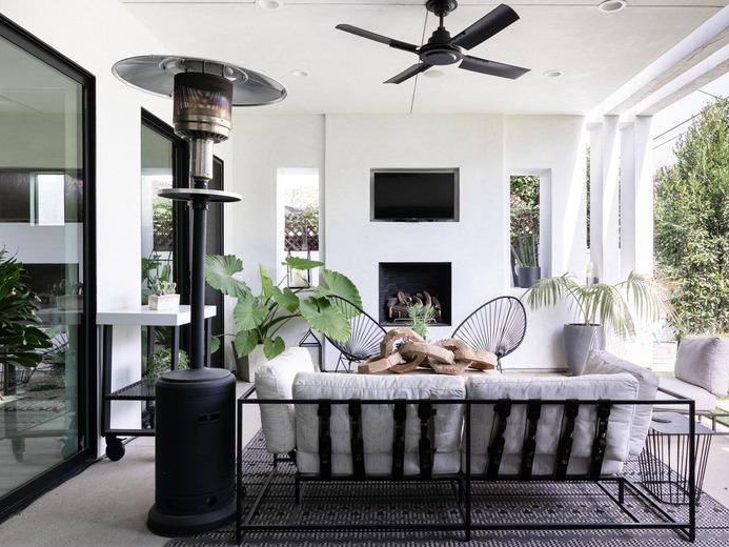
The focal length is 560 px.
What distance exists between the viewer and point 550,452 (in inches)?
91.4

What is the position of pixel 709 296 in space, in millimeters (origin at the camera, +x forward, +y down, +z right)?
(6488, 262, 3996)

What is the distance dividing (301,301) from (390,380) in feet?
10.7

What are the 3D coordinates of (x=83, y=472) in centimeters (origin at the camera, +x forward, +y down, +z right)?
(314, 112, -159)

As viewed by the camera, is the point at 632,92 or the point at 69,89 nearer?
the point at 69,89

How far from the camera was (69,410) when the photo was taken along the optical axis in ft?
10.2

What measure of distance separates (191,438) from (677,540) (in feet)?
6.79

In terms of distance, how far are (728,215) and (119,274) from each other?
6313 millimetres

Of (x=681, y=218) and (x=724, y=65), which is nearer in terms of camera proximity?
(x=724, y=65)

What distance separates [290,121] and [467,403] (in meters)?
4.78

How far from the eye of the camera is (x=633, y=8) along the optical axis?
3.67 m

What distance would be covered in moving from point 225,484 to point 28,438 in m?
1.09

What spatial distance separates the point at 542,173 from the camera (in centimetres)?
646

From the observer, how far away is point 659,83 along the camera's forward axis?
16.7 feet

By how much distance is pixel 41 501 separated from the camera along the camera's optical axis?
8.96 feet

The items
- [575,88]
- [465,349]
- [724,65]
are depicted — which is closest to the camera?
[465,349]

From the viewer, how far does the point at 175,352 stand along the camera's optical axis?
3.57m

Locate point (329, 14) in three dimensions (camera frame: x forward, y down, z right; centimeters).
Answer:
(376, -175, -24)

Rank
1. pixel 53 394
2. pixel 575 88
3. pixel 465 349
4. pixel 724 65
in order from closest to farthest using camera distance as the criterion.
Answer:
pixel 53 394 < pixel 465 349 < pixel 724 65 < pixel 575 88

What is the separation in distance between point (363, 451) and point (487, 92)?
4162 mm

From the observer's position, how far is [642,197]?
19.7 ft

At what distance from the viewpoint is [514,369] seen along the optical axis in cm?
627

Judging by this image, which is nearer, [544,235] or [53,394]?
[53,394]
